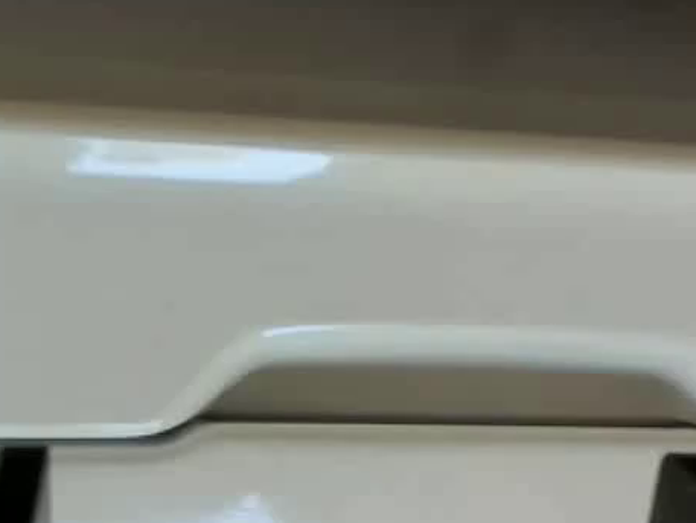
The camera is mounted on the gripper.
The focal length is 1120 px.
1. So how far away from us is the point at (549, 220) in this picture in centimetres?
Approximately 27.7 cm.
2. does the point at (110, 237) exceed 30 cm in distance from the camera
Nope.
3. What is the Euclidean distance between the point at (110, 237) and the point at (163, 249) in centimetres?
Approximately 1.2 cm.
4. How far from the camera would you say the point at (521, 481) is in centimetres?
Approximately 30.4 cm.
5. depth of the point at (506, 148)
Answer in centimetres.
Approximately 26.8 cm.
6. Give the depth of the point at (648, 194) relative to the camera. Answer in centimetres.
Approximately 28.3 cm.
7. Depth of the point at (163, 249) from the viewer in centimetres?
Approximately 24.8 cm.
